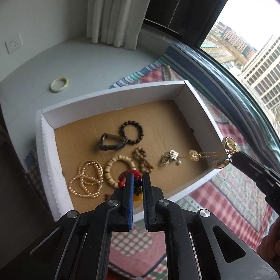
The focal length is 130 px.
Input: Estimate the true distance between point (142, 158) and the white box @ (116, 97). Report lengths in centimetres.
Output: Somewhere around 18cm.
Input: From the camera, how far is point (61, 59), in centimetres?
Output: Maybe 47cm.
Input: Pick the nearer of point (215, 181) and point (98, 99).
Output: Point (98, 99) is nearer the lens.
